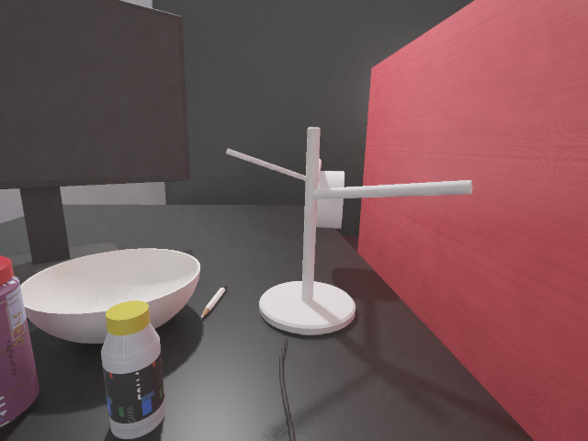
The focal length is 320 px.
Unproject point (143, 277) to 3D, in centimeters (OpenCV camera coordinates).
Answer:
(-22.9, 8.8, 48.3)

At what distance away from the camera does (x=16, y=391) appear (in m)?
0.259

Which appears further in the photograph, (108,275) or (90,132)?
(90,132)

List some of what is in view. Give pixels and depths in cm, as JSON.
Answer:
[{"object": "bottle", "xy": [132, 370], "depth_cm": 23.8}, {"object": "bowl", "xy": [107, 289], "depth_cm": 45.8}]

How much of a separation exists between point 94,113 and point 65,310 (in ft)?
1.161

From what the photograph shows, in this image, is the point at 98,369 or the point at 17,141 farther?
the point at 17,141

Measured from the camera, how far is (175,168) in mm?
674

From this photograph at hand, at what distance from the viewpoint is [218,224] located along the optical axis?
3.011ft

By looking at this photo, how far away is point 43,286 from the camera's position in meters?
0.394

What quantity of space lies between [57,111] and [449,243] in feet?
2.621

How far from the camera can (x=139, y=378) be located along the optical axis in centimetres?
24.2

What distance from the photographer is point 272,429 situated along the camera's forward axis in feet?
0.860

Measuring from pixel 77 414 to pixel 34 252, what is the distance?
0.415 metres

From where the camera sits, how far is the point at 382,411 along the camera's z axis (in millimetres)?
283

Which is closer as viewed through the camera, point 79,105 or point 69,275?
point 69,275

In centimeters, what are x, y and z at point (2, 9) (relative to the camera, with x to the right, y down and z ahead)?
(-43.6, -31.5, 47.3)

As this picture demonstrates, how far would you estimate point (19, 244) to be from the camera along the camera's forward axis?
0.699 metres

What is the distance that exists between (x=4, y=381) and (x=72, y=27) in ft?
1.787
